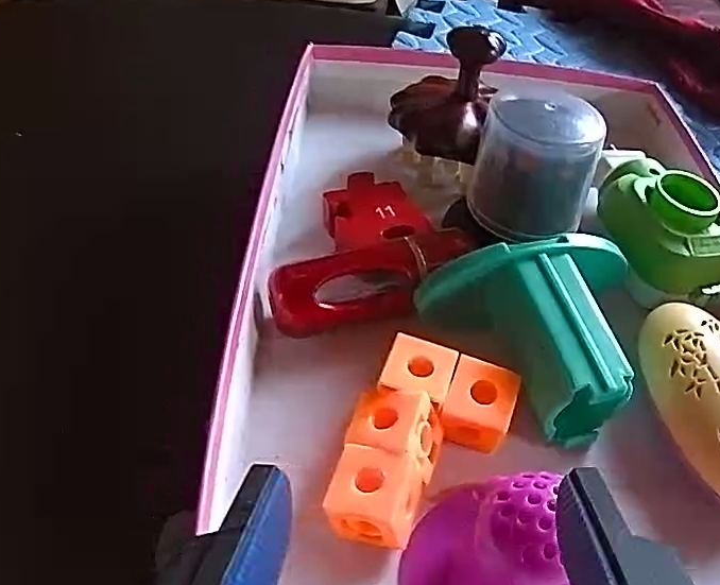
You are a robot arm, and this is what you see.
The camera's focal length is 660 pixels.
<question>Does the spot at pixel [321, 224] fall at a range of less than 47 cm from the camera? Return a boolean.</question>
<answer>true</answer>
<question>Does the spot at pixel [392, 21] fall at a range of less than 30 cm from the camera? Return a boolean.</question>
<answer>false</answer>
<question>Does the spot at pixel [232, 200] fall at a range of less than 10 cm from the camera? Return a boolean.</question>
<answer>false</answer>
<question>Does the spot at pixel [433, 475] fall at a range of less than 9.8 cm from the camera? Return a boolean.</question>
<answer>false</answer>
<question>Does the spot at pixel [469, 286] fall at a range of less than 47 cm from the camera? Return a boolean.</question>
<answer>true</answer>
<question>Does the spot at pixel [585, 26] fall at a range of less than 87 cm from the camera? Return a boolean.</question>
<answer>true</answer>
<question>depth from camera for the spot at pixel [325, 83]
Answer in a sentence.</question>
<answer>The spot at pixel [325, 83] sits 31.1 cm from the camera.</answer>
